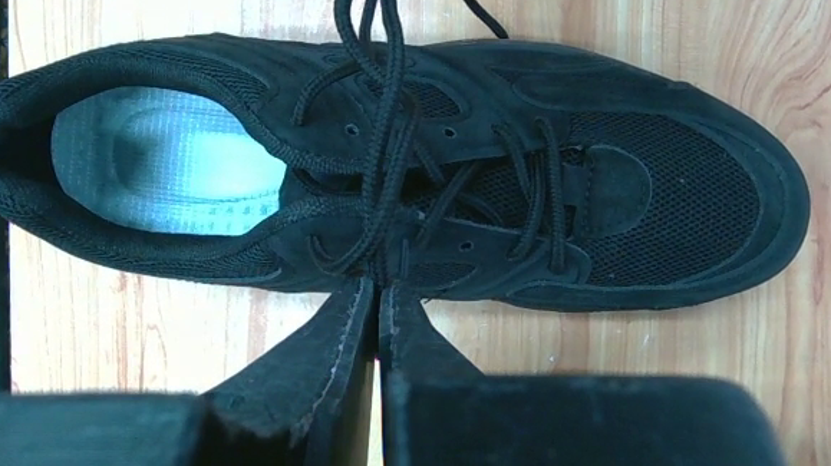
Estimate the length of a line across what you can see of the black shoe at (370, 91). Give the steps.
Physical size ≈ 22.2 cm
Edges: (42, 68), (748, 118)
Size in the image = sqrt((748 - 42)^2 + (118 - 68)^2) = 708 px
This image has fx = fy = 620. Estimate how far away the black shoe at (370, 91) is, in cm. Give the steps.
Distance from the camera = focal length * physical size / size in the image = 620 * 22.2 / 708 = 19.4 cm
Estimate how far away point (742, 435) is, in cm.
3.3
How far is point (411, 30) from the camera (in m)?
0.269
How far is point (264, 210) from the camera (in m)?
0.233
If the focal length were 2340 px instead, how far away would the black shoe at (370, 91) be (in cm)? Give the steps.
Distance from the camera = focal length * physical size / size in the image = 2340 * 22.2 / 708 = 73.4 cm
